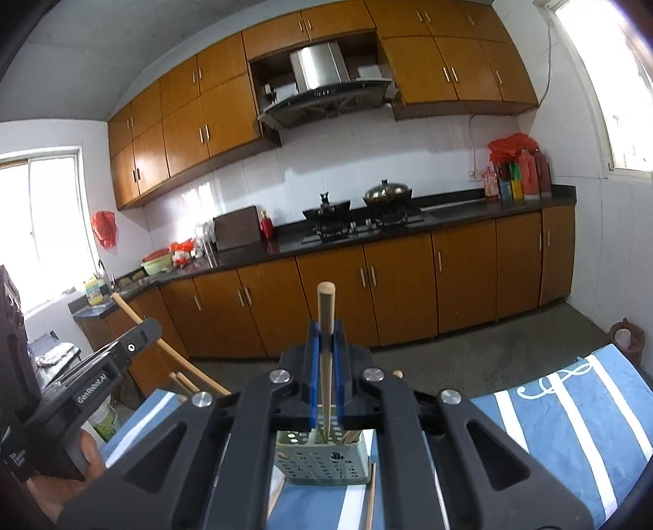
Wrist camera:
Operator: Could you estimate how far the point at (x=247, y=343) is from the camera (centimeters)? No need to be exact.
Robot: The point at (x=247, y=343) sits about 164 centimeters away.
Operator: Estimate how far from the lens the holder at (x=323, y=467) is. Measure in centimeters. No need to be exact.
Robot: Approximately 25 centimeters.
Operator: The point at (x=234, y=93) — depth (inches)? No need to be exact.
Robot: Its depth is about 52 inches.
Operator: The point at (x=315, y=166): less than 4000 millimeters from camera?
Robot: Yes
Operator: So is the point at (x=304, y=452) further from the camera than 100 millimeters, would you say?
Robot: Yes
